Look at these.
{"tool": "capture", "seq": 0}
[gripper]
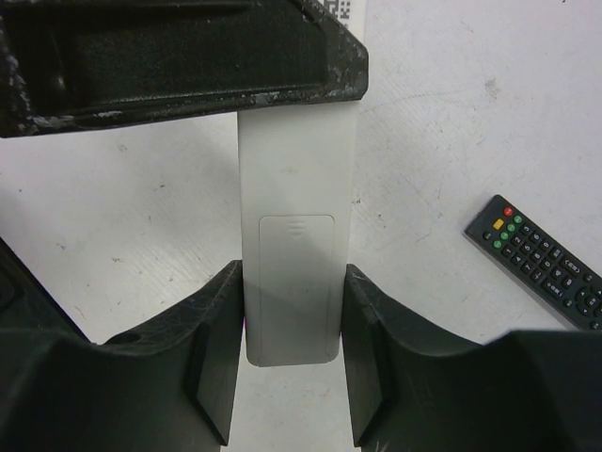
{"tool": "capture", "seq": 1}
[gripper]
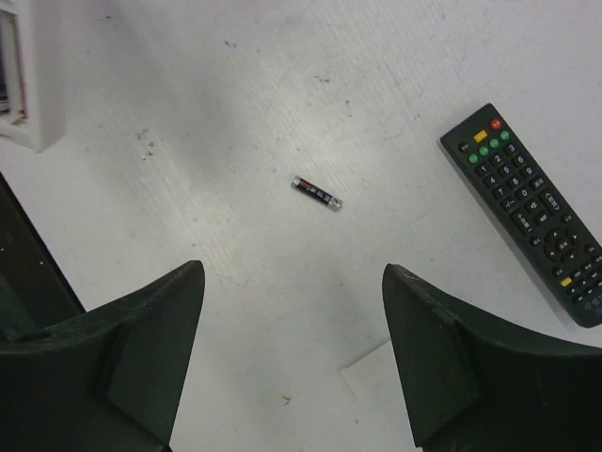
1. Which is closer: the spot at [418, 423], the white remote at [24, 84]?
spot at [418, 423]
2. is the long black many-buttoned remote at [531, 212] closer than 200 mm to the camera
no
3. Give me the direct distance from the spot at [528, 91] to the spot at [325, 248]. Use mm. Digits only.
204
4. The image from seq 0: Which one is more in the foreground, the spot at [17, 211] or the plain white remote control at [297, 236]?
plain white remote control at [297, 236]
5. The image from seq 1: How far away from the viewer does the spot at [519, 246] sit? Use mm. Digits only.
284
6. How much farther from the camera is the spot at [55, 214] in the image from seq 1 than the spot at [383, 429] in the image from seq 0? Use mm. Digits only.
228
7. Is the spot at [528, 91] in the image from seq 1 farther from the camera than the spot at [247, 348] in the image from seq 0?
yes
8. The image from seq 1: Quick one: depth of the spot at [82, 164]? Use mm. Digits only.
301
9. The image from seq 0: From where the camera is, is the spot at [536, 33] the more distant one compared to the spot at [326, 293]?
yes
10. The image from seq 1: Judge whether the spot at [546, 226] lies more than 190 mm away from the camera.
yes
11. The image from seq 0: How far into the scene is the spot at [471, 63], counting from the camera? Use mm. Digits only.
356
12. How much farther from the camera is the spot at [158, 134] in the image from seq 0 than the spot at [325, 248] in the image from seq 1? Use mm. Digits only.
47
